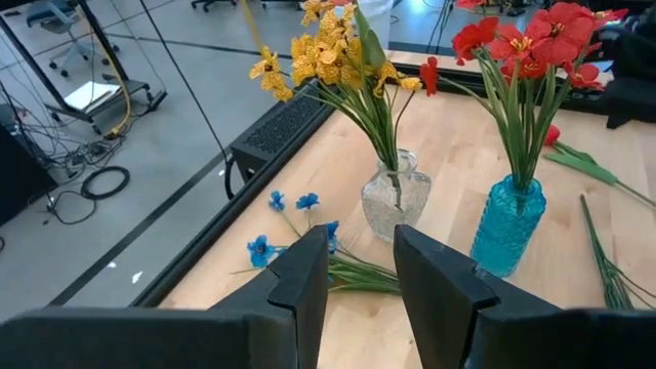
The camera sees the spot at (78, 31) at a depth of 348.0 centimetres.
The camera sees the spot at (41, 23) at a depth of 340.9 centimetres.
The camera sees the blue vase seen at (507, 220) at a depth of 33.6 centimetres.
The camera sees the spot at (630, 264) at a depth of 39.9 centimetres.
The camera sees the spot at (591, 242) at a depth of 42.7 centimetres.
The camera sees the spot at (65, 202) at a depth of 198.4 centimetres.
